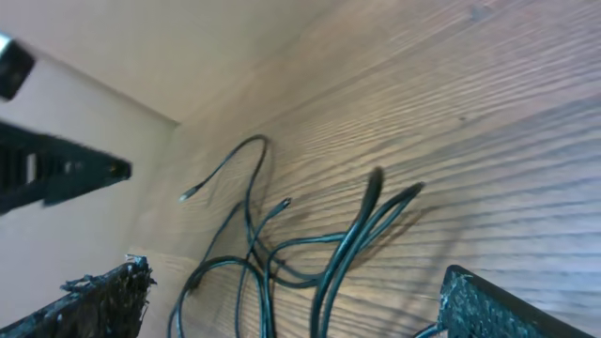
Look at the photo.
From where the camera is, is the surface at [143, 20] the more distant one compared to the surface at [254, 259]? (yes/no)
yes

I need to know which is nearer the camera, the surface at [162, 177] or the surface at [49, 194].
surface at [49, 194]

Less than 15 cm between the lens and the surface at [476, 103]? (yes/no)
no

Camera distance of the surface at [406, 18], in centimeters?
30.2

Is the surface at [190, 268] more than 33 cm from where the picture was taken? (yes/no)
yes

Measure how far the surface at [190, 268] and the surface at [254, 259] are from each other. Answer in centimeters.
17.7

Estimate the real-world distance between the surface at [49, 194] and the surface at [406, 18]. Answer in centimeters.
33.0

